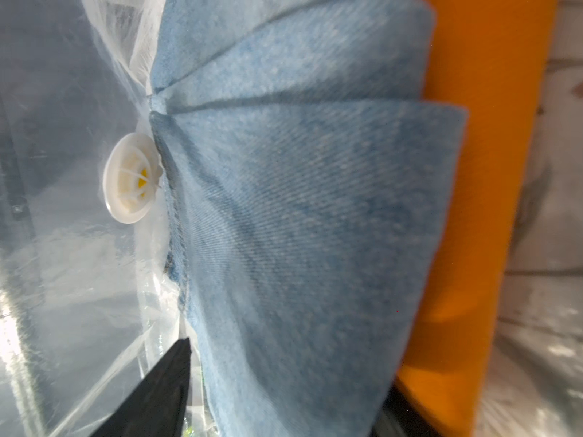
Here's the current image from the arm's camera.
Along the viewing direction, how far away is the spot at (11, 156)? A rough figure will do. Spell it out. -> Forty-three centimetres
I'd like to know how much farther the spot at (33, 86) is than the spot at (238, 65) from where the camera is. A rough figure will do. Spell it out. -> Thirty-seven centimetres
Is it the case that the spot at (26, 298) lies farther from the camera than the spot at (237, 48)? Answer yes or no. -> Yes
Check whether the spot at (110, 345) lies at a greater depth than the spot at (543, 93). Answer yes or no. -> Yes
